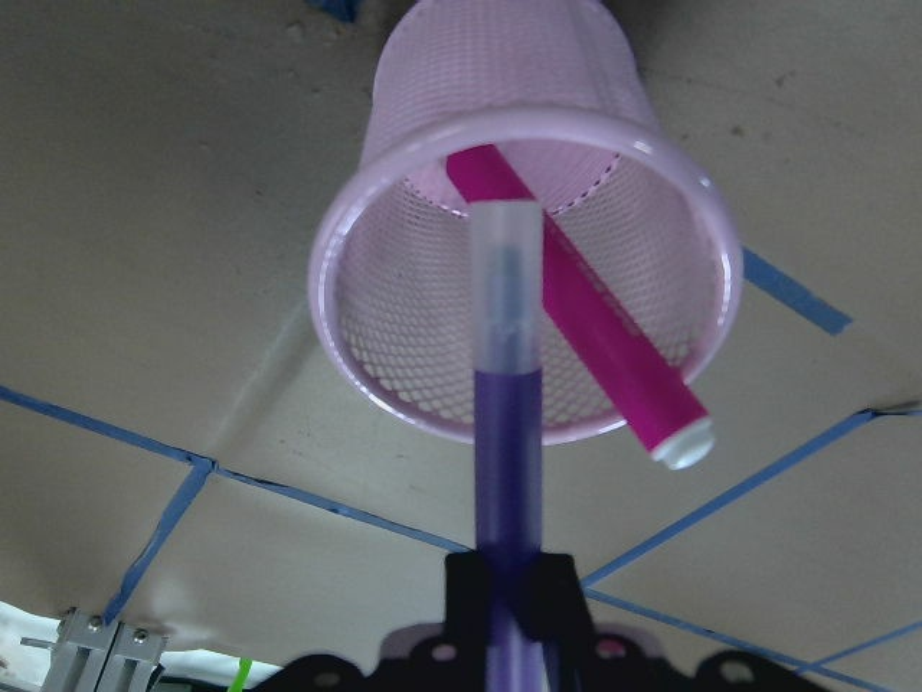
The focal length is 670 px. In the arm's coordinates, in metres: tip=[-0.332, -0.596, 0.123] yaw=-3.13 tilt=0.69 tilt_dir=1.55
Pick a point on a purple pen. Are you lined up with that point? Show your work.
Purple pen: pixel (507, 476)
Where the gripper would land if lowered straight down: (516, 588)
Offset right in the picture ≈ -0.003 m
Offset up in the picture ≈ 0.033 m
Picture right, in the arm's axes = (cos(yaw), sin(yaw)) = (cos(-3.13), sin(-3.13)) = (-1.000, -0.012)
Picture up, in the arm's axes = (-sin(yaw), cos(yaw)) = (0.012, -1.000)
Move = offset right × picture right + offset up × picture up = -0.003 × (-1.000, -0.012) + 0.033 × (0.012, -1.000) = (0.003, -0.033) m
Target = tip + move = (-0.332, -0.596) + (0.003, -0.033) = (-0.329, -0.629) m
Distance to move = √(0.003² + (-0.033)²) = 0.033 m
Lined up (within 0.02 m)? 0.033 ≥ 0.02, so no
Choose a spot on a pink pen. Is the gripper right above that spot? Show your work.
Pink pen: pixel (591, 330)
Where the gripper would land if lowered straight down: (516, 588)
Offset right in the picture ≈ 0.017 m
Offset up in the picture ≈ 0.051 m
Picture right, in the arm's axes = (cos(yaw), sin(yaw)) = (cos(-3.13), sin(-3.13)) = (-1.000, -0.012)
Picture up, in the arm's axes = (-sin(yaw), cos(yaw)) = (0.012, -1.000)
Move = offset right × picture right + offset up × picture up = 0.017 × (-1.000, -0.012) + 0.051 × (0.012, -1.000) = (-0.016, -0.051) m
Target = tip + move = (-0.332, -0.596) + (-0.016, -0.051) = (-0.348, -0.647) m
Distance to move = √((-0.016)² + (-0.051)²) = 0.053 m
Lined up (within 0.02 m)? 0.053 ≥ 0.02, so no
